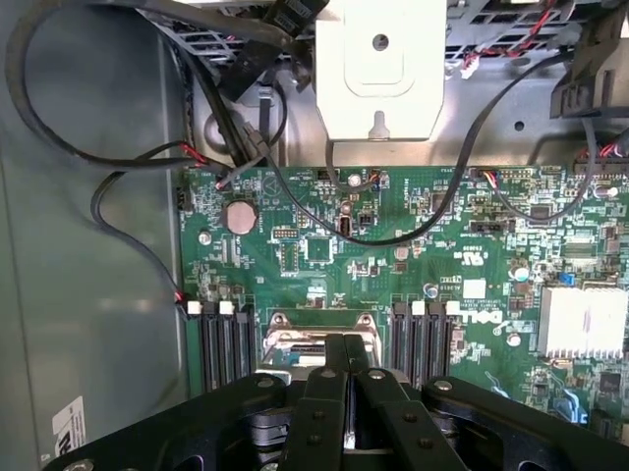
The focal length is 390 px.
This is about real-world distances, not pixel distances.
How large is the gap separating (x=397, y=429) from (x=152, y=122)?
0.205 metres

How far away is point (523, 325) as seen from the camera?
243 mm

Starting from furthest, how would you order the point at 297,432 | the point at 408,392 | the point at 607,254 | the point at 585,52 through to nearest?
1. the point at 607,254
2. the point at 585,52
3. the point at 408,392
4. the point at 297,432

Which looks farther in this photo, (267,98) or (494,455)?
(267,98)

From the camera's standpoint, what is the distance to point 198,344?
0.852 ft

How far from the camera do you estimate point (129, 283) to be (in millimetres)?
195

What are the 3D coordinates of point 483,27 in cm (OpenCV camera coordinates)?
(8.0, -10.0, 18.1)

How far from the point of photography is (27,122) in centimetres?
12.2

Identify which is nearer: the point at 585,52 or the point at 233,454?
the point at 233,454

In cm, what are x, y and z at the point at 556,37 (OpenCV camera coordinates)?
(12.4, -10.3, 19.5)

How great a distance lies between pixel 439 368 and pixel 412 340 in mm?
27

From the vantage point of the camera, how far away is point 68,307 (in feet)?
0.495

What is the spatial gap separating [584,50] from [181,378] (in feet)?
0.950

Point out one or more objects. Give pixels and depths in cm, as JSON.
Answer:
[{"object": "white bracket", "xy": [379, 70], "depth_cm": 14.7}]

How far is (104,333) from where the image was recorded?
0.575 feet

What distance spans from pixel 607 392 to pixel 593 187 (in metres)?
0.133

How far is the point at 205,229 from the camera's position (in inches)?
9.81

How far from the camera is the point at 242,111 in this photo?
0.255 meters
